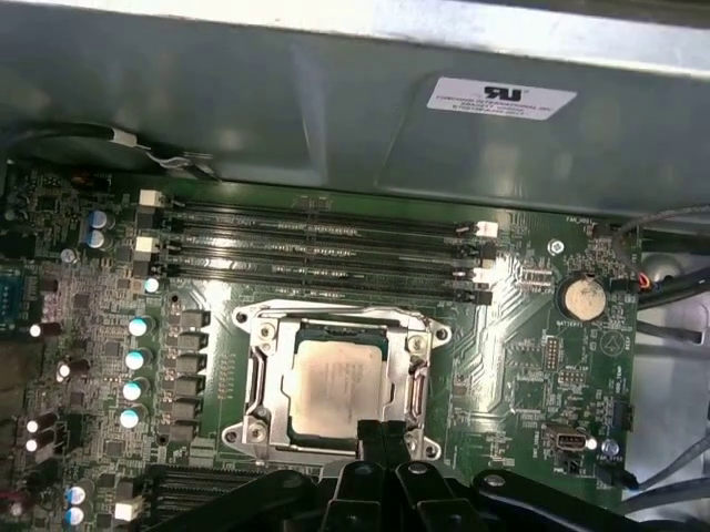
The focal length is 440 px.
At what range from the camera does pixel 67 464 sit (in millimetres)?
200

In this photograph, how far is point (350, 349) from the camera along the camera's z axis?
0.199 meters

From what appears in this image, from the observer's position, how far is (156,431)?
0.203m

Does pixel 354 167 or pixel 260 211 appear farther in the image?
pixel 260 211

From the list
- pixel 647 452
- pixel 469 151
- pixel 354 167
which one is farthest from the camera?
pixel 647 452

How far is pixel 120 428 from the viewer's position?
0.202 metres

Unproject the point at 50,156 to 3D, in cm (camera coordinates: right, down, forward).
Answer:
(-12.7, -4.8, 18.3)

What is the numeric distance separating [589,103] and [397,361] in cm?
13.5

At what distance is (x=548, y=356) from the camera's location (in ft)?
0.693

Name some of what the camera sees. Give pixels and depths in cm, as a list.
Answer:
- cpu cover (338,319): 20.5 cm

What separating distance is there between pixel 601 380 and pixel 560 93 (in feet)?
0.554

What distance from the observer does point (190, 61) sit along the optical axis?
0.096 metres

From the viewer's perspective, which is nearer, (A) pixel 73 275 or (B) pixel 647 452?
(A) pixel 73 275

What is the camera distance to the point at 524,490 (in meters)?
0.105

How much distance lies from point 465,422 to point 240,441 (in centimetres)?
10.6

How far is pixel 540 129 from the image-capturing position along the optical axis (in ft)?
0.374

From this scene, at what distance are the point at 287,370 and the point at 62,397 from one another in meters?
0.105

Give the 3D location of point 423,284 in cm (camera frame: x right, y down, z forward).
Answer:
(3.3, 0.6, 20.7)
